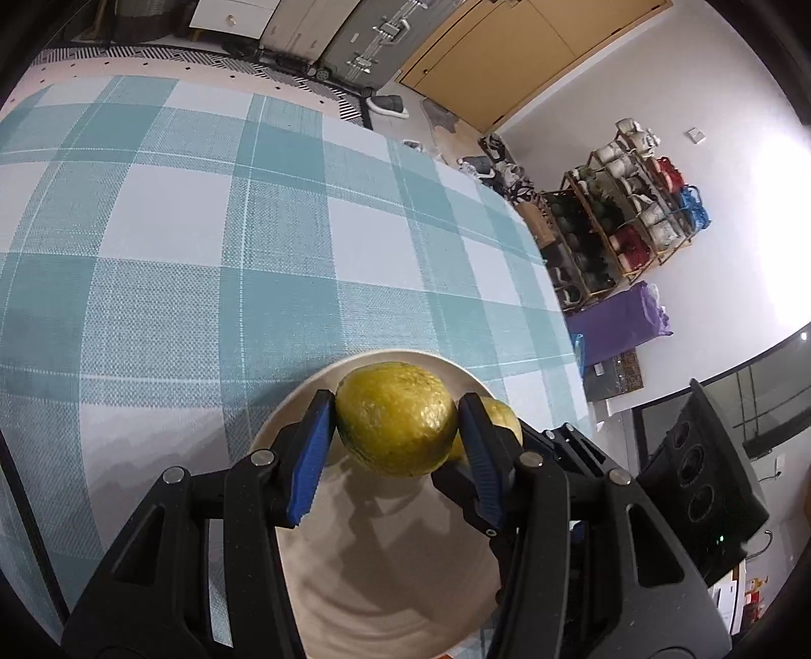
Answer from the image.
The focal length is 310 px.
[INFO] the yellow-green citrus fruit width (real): 5 centimeters
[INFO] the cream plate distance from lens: 15 centimeters
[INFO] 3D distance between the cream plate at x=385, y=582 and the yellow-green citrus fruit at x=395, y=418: 14 centimeters
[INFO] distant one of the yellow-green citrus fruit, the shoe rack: the shoe rack
